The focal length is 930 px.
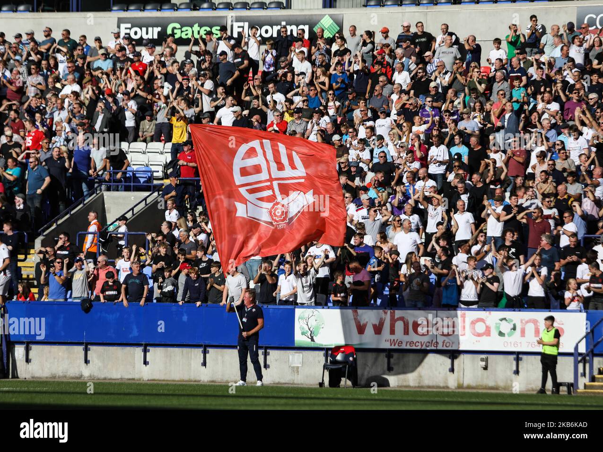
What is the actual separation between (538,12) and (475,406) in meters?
17.8

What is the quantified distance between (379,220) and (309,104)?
5.73 m

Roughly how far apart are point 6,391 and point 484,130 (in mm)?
13702

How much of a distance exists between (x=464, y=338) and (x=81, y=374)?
8461 mm

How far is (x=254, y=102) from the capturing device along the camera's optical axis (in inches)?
1032

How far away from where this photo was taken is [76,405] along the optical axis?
1309 centimetres

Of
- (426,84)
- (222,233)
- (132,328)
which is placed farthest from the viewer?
(426,84)

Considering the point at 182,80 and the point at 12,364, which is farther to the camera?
the point at 182,80

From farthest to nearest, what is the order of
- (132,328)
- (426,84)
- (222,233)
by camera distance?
(426,84)
(132,328)
(222,233)

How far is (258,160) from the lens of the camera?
1753 cm

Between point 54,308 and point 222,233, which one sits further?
point 54,308

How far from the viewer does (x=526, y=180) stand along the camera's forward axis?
72.7 feet

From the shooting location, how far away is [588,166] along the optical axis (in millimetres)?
22141

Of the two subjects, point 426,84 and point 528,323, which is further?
point 426,84

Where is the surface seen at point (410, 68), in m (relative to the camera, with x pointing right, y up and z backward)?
(3.12, 4.52, -26.71)

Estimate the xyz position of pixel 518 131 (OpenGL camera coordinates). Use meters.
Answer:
(5.50, 2.41, -23.66)

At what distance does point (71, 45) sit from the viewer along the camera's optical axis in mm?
30939

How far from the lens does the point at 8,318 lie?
68.9ft

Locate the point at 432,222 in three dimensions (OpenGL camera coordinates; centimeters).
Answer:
(304, 8, -2157)

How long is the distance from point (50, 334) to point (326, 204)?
7.52 meters

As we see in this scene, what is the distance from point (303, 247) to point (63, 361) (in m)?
6.03

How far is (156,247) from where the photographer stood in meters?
22.0

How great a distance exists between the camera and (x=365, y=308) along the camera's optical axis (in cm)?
1989
